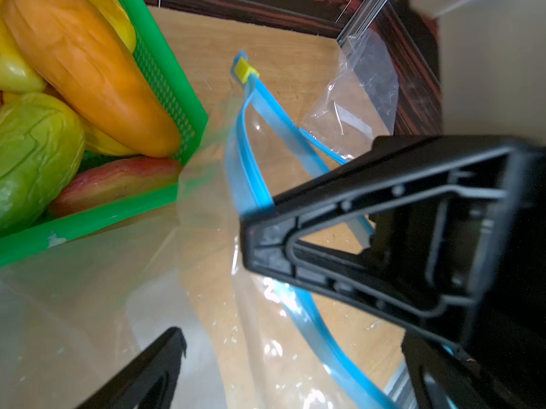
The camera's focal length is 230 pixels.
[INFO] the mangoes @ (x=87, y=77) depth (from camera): 19.6 centimeters.
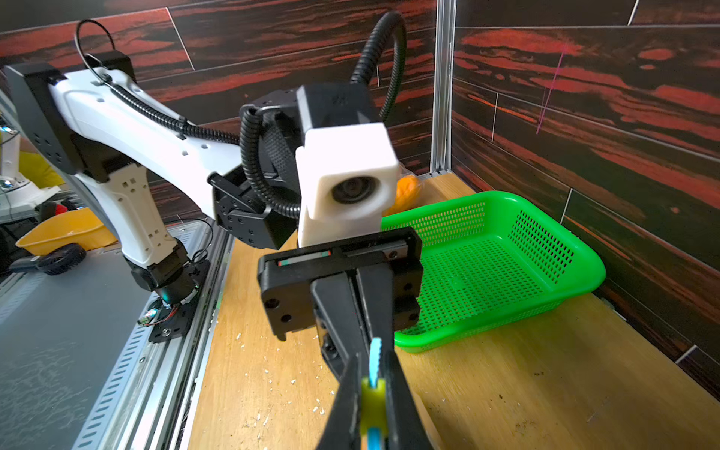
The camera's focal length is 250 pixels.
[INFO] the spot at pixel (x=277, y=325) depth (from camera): 15.7 centimeters.
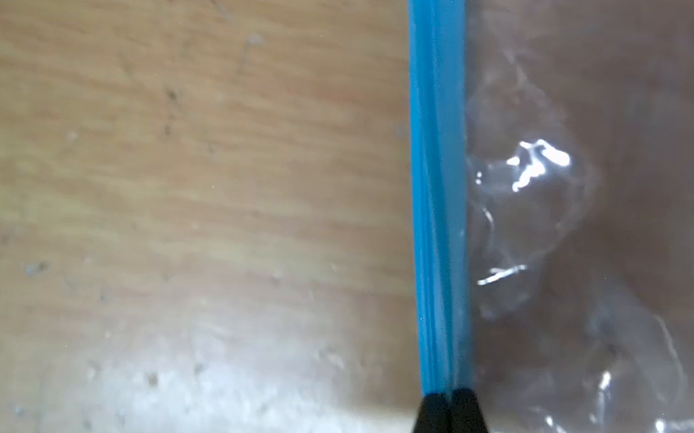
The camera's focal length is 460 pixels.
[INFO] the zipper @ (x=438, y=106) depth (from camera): 9.0 centimeters.
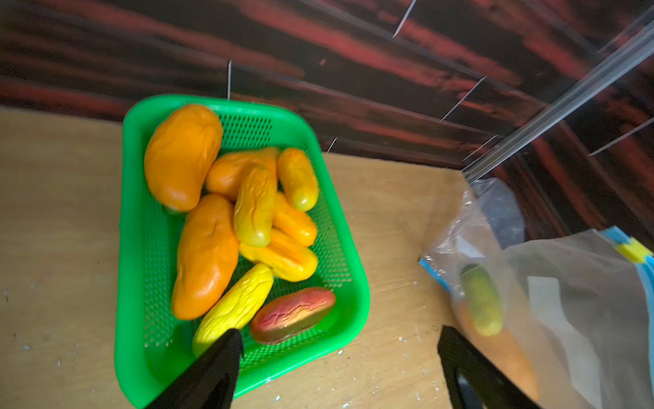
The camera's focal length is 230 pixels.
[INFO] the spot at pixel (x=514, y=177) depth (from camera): 62.1 centimeters.
